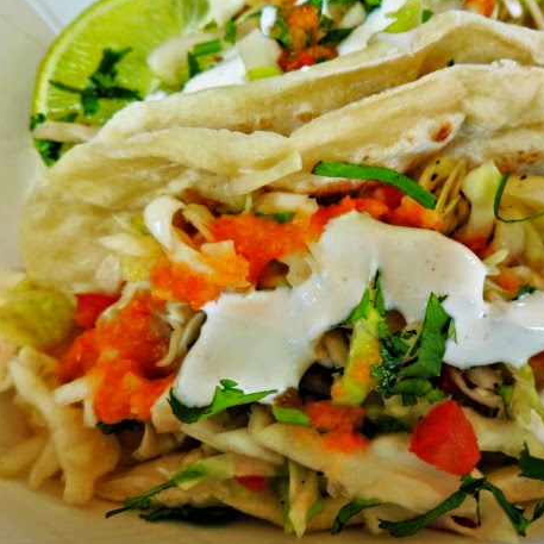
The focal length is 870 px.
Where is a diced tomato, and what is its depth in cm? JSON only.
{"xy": [446, 439], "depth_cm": 17.1}
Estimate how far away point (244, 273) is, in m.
0.168
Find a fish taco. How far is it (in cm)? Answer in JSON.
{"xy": [350, 311], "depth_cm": 16.8}
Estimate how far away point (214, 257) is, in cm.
16.7
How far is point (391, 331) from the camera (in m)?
0.171
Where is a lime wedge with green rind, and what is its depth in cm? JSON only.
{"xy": [122, 33], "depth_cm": 21.2}
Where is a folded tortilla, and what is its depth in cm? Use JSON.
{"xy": [349, 135], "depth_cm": 16.3}
